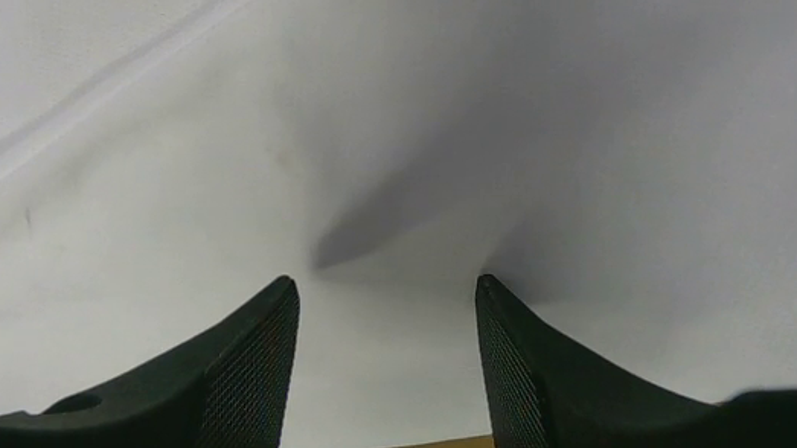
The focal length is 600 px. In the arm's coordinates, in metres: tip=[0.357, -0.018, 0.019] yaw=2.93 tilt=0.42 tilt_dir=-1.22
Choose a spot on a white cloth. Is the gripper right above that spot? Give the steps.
White cloth: at (581, 70)
Where the gripper would land: (390, 274)
Gap right in the picture ≈ 0.040 m
Gap up in the picture ≈ 0.056 m
Picture right, in the arm's axes = (cos(yaw), sin(yaw)) = (cos(2.93), sin(2.93)) = (-0.978, 0.210)
Picture up, in the arm's axes = (-sin(yaw), cos(yaw)) = (-0.210, -0.978)
Move = gap right × picture right + gap up × picture up = 0.040 × (-0.978, 0.210) + 0.056 × (-0.210, -0.978) = (-0.051, -0.046) m
New position = tip + move = (0.357, -0.018) + (-0.051, -0.046) = (0.306, -0.064) m
Distance to move = √((-0.051)² + (-0.046)²) = 0.069 m
Lined up (within 0.02 m)? 0.069 ≥ 0.02, so no
